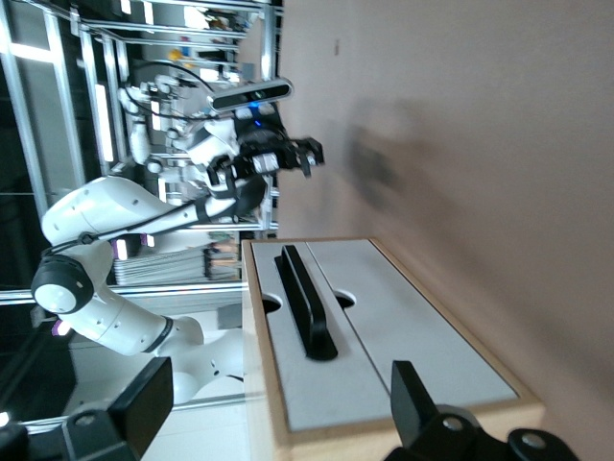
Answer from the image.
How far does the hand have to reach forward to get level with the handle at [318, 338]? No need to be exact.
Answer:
0.15 metres in the pointing direction.
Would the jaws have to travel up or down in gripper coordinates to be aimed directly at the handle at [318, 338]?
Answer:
Shift down.
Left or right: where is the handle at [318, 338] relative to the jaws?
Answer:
I'd say right.
